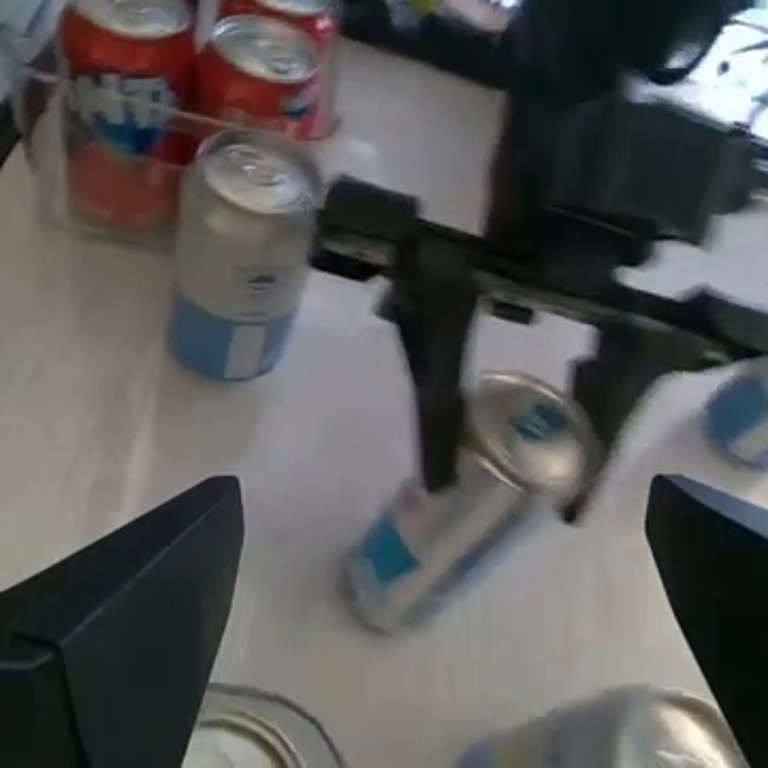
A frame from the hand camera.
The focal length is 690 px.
Input: alignment move for the red can seen at (126, 45)? (Unit: centimeters) Use signs: + is right and up.
Output: [-13.3, +9.2]
Input: Robot: what's my move to the silver can seen at (643, 726) in my own frame, on all axes? (Unit: centimeters) Count right and up and forward as positive.
Output: [+6.7, -11.4, +6.4]
Input: What depth does the camera see the red can seen at (126, 45) at? (Unit: centimeters)
Output: 32.0
